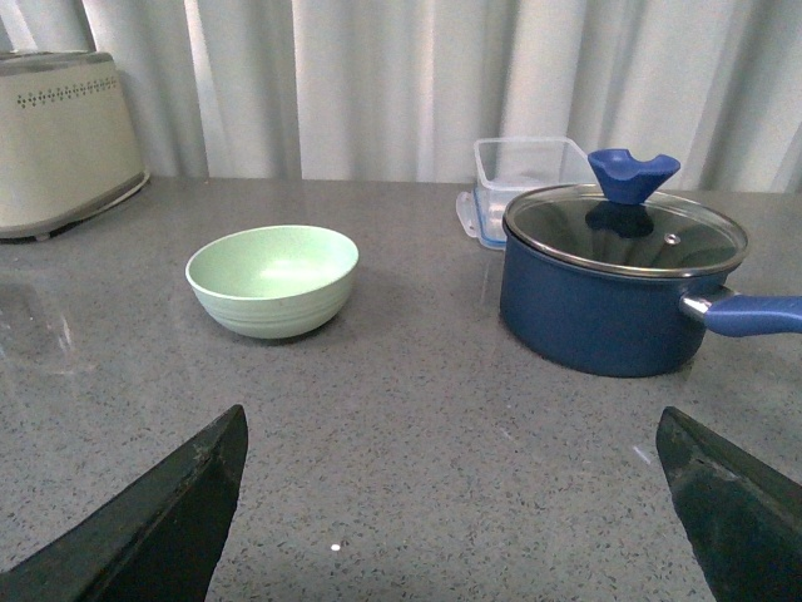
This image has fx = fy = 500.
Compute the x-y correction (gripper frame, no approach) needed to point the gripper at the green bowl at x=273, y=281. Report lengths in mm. Left by 124 mm, down by 135 mm.
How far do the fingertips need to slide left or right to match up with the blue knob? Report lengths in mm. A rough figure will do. Right by 145 mm.
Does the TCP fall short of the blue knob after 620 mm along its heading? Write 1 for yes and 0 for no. 0
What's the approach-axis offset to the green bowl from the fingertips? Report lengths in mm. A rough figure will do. Approximately 324 mm.
